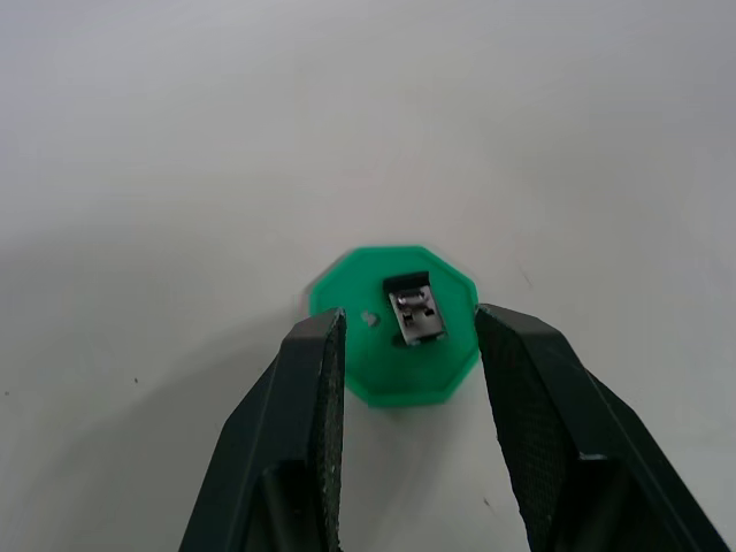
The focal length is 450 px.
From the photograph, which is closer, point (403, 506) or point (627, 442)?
point (627, 442)

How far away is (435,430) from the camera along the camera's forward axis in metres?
0.11

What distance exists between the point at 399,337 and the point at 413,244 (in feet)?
0.12

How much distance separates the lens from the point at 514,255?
0.14 m

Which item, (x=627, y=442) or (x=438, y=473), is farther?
(x=438, y=473)

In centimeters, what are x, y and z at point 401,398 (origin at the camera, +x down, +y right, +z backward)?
(2.9, 0.8, -10.9)

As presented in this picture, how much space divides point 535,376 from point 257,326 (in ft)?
0.26

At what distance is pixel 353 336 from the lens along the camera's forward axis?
0.12 meters

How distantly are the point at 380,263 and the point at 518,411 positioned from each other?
65 millimetres

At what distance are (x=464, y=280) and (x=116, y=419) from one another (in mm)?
97

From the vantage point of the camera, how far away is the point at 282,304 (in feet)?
0.42

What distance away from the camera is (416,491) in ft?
0.33

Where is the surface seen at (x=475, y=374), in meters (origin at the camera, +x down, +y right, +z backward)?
(0.025, 0.028, -0.117)

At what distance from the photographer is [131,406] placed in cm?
11.2

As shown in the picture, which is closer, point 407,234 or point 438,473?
point 438,473

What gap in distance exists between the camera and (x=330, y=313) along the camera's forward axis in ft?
0.30

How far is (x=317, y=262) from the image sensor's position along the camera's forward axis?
0.451 feet
